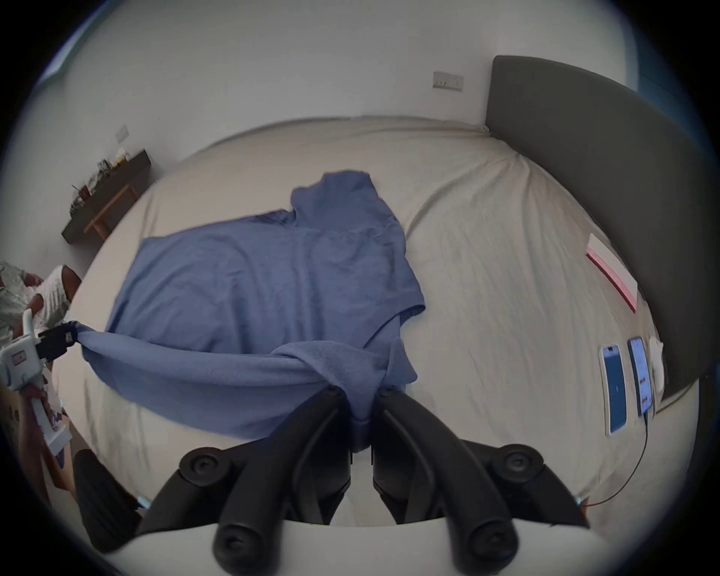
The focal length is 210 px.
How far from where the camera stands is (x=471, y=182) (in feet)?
1.444

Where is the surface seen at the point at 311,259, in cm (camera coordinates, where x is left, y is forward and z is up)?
(7.1, 30.6, 4.3)

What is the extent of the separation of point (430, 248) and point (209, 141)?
148.8 centimetres

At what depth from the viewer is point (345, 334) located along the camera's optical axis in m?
0.235

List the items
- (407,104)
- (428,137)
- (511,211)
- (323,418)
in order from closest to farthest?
(323,418), (511,211), (428,137), (407,104)

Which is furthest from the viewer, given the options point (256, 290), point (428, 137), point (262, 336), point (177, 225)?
point (428, 137)

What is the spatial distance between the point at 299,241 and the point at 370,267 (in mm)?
129

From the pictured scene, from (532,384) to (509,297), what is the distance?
0.125 metres

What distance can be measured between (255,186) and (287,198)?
0.144m

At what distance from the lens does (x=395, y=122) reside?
809 mm

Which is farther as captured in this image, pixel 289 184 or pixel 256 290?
pixel 289 184

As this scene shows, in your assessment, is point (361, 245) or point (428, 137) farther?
point (428, 137)

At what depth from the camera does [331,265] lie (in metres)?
0.297

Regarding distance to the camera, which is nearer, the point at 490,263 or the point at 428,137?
the point at 490,263

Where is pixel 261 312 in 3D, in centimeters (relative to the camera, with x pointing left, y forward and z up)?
(12.8, 26.0, -3.1)

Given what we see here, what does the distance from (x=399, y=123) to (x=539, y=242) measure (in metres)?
0.831

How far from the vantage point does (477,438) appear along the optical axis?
0.542 ft

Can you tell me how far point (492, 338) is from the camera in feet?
0.747

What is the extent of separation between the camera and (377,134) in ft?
2.207

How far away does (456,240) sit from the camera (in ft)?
1.061

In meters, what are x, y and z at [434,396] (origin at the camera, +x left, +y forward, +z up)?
(-0.078, 0.197, -0.113)

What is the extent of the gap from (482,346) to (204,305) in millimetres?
386

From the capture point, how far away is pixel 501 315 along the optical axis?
0.798 ft
